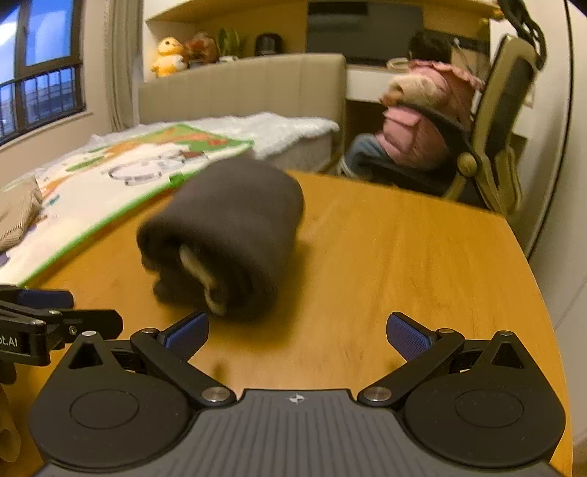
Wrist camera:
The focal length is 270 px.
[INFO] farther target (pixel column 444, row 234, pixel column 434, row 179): pixel column 434, row 179
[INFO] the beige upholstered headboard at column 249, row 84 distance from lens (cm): 119.9
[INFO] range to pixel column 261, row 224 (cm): 17.4
